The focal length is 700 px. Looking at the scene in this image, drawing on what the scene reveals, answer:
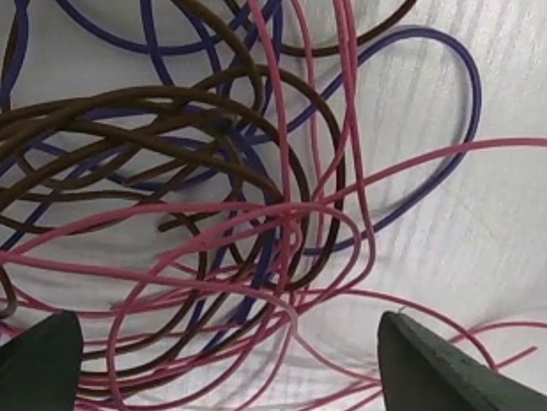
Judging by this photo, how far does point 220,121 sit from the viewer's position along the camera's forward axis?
5.52 inches

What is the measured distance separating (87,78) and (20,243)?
42 mm

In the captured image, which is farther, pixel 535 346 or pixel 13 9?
pixel 535 346

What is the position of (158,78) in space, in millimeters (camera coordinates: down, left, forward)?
(-27, 25, 150)

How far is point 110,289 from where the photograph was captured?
0.167 m

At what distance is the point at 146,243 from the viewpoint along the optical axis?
164mm

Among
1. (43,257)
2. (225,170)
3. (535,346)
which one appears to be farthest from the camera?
(535,346)

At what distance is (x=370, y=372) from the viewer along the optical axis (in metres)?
0.186

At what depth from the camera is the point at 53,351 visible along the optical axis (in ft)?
0.414

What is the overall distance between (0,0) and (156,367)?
9.3 cm

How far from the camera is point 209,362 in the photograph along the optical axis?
0.172m

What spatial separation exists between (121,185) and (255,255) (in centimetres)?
3.5

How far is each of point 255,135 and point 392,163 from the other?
0.110 feet

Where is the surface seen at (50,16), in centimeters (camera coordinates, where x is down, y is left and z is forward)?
(-3.9, 4.6, 14.3)

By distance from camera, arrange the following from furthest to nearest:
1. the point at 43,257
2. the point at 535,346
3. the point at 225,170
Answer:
the point at 535,346, the point at 43,257, the point at 225,170

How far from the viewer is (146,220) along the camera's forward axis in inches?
6.35

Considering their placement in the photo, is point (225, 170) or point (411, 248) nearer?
point (225, 170)

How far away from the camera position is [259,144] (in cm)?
15.4

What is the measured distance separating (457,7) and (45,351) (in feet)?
0.357

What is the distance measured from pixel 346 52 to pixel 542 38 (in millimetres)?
45

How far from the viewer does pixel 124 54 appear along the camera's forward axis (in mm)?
147

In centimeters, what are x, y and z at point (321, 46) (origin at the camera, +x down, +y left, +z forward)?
(-3.4, -1.0, 15.1)

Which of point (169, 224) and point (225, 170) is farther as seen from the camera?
point (169, 224)
